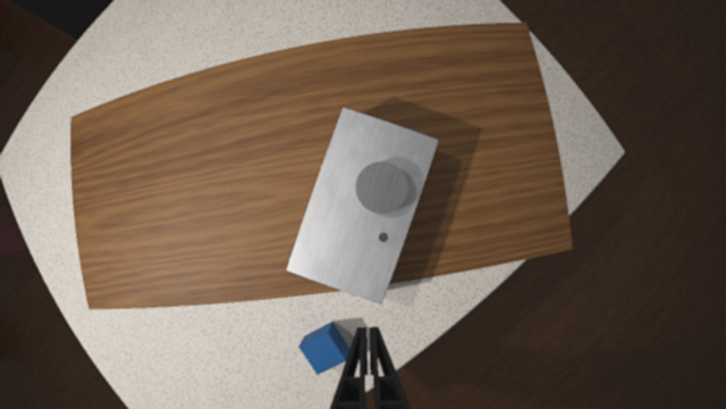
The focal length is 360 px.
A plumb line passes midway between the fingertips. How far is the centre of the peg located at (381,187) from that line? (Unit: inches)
3 inches.

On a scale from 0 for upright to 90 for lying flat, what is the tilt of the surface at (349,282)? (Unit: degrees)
90 deg.

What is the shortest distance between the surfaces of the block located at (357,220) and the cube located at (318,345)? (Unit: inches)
2 inches.

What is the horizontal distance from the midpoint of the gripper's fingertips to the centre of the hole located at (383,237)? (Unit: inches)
1 inch.

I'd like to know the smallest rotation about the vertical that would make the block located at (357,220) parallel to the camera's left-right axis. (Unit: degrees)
71 deg.

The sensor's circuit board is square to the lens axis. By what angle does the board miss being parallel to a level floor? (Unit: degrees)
2 deg.

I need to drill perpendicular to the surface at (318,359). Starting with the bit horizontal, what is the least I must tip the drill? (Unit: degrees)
90 deg.

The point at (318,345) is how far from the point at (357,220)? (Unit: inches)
5 inches.

